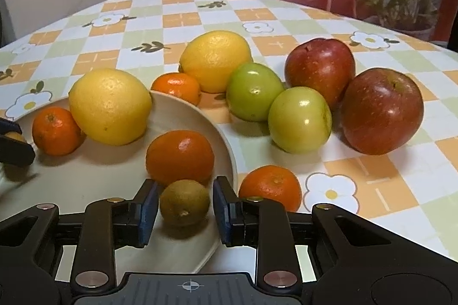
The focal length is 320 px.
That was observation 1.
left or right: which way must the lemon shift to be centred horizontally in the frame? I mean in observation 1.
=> right
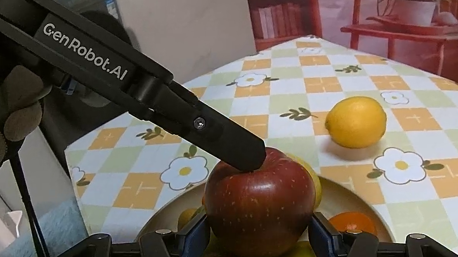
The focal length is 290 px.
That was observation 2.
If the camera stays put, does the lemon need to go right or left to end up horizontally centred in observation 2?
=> left
